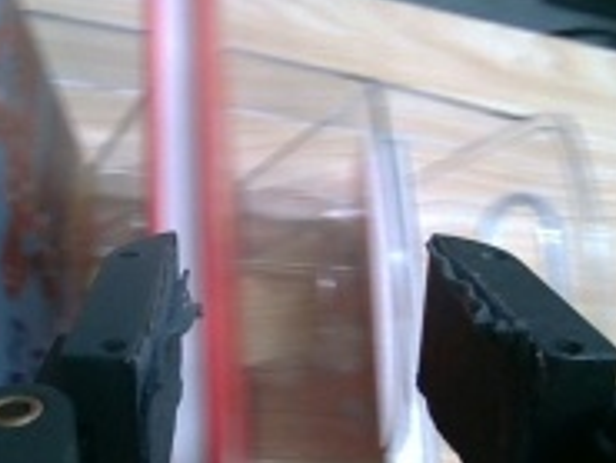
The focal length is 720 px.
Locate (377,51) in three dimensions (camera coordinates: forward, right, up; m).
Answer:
(0.468, 0.042, 0.112)

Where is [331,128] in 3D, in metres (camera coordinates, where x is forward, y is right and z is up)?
(0.321, 0.009, 0.044)

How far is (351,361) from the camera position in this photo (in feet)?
0.96

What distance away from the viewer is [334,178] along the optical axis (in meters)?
0.32

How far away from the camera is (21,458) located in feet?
0.20

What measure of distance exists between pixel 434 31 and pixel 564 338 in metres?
0.45

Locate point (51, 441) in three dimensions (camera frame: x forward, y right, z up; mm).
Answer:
(64, -24, -20)

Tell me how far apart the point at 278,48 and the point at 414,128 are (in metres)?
0.15

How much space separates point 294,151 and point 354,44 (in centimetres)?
14.1

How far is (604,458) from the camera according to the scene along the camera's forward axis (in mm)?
78

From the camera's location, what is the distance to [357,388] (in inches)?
11.14

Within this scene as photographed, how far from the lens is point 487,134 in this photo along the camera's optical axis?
1.070 ft

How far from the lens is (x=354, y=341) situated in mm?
292

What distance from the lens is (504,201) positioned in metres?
0.33

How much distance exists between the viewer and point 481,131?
323mm
